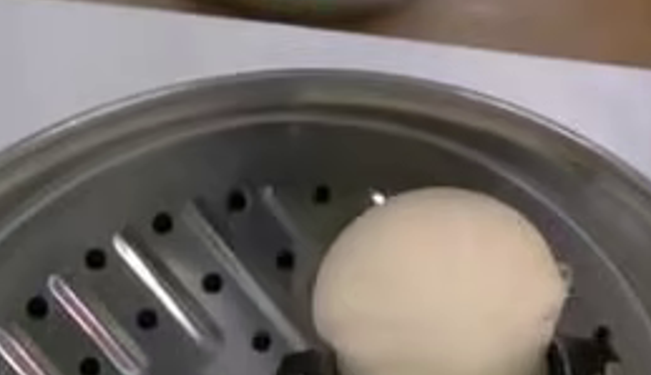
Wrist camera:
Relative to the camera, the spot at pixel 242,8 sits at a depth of 109.3 cm.
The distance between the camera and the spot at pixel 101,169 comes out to 25.9 cm.
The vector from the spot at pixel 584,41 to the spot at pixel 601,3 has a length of 6.7 cm.
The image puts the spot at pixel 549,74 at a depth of 43.9 cm.
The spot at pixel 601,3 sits 123.5 cm from the camera.
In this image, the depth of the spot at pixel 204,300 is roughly 27.0 cm.
